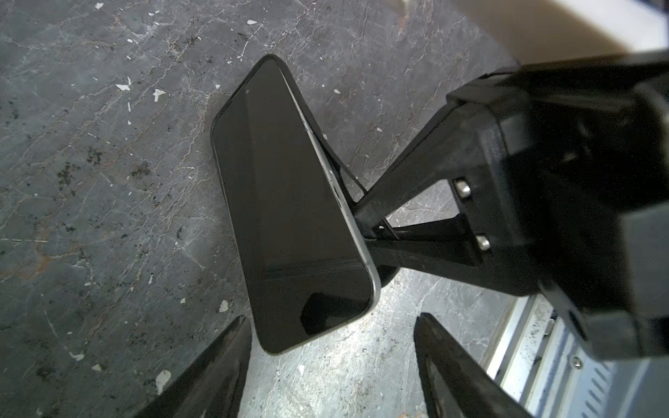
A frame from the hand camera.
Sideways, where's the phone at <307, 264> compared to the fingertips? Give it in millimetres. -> 11 to the left
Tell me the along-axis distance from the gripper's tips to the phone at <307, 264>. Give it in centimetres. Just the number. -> 2.2
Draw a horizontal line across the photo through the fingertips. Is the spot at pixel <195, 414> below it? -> yes
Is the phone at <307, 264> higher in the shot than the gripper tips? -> yes
